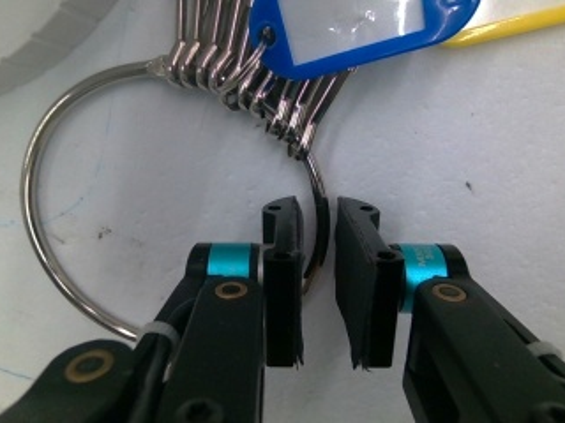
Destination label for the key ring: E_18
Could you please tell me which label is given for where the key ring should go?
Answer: The key ring should go to E_18.
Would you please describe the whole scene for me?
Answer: A black gripper with two jaws and teal bands reaches in from the bottom of the view, close to a large silver metal ring lying on a white surface. Several metal clips are gathered at the top of the ring, next to a blue tag with a pale label area. A yellow stick-like object shows at the upper right, and part of a round whitish object is visible in the upper left corner.
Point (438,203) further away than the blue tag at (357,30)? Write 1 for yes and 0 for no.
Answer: 1
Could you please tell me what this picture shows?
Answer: It shows a black two-fingered gripper with teal bands near a large metal ring that holds a row of metal clips and a blue tag, on a white surface.
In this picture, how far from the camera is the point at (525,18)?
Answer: 3.6 inches
